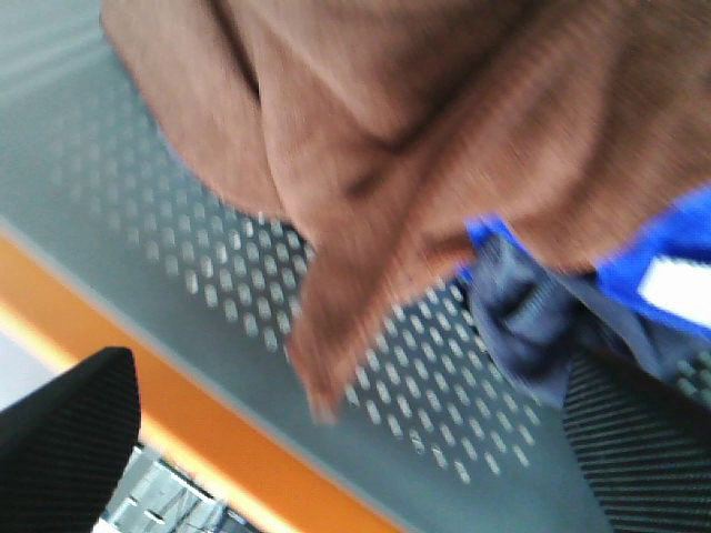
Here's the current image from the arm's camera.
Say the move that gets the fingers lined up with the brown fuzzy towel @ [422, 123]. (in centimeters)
2.2 centimeters right / 4.7 centimeters up
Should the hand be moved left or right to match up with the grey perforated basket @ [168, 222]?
left
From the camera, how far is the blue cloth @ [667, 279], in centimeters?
21.0 centimeters
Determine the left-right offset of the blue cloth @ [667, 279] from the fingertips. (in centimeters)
12.0 centimeters right
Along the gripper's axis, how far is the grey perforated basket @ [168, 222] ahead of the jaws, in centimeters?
13.6 centimeters
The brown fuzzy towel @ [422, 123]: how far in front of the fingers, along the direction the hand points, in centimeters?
6.9 centimeters
